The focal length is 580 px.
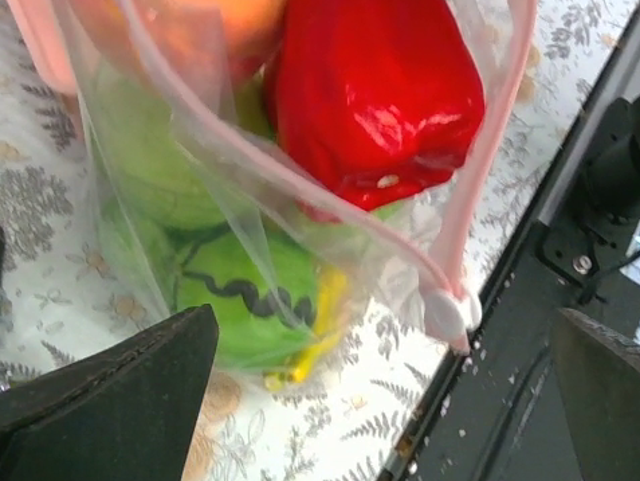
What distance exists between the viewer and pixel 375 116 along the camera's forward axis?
0.564ft

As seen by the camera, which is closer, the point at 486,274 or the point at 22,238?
the point at 22,238

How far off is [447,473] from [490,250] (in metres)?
0.171

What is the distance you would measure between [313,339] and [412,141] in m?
0.159

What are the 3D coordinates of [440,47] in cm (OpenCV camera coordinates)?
(3.9, -6.2, 18.4)

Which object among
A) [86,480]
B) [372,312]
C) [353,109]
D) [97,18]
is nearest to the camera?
[86,480]

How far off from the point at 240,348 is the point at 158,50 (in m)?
0.155

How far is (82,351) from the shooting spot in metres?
0.368

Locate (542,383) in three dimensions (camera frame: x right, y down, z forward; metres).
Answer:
(0.168, 0.107, 0.414)

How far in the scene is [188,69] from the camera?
19.7 cm

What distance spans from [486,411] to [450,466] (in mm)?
47

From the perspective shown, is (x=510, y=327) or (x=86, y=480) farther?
(x=510, y=327)

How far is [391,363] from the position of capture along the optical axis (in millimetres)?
401

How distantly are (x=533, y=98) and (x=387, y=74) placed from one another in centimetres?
38.4

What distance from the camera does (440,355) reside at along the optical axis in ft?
1.343

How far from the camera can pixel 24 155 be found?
0.402 m

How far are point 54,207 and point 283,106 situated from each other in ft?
0.854

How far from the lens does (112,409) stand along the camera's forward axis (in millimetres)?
101

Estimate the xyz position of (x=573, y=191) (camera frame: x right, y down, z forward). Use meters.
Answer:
(0.216, -0.042, 0.469)

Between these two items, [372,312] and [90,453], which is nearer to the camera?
[90,453]

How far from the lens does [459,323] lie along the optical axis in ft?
0.541

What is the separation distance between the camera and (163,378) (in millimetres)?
122

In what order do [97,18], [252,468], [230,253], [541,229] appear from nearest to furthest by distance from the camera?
[97,18] → [230,253] → [252,468] → [541,229]
